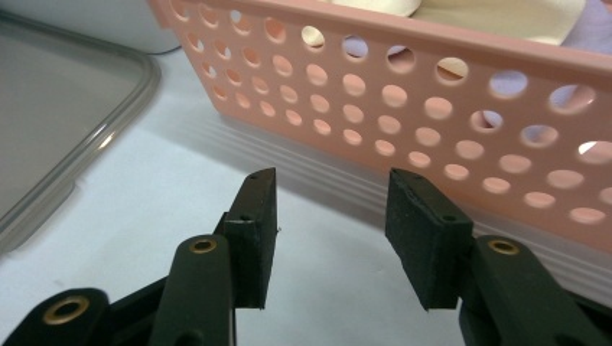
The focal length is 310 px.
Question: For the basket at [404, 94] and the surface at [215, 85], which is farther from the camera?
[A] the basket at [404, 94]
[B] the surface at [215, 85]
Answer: B

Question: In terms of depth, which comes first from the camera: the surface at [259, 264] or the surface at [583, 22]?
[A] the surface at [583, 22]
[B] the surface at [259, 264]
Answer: B

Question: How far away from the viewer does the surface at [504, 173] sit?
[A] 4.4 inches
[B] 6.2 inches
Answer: A

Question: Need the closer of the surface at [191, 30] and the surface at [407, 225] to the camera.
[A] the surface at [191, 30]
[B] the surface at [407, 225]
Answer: B

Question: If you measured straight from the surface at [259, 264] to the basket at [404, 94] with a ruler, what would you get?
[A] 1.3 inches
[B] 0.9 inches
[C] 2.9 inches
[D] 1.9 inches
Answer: C

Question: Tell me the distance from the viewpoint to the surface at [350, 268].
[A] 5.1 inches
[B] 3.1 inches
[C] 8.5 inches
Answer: A

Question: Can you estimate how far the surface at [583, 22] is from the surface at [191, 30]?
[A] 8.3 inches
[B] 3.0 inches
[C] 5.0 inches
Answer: A

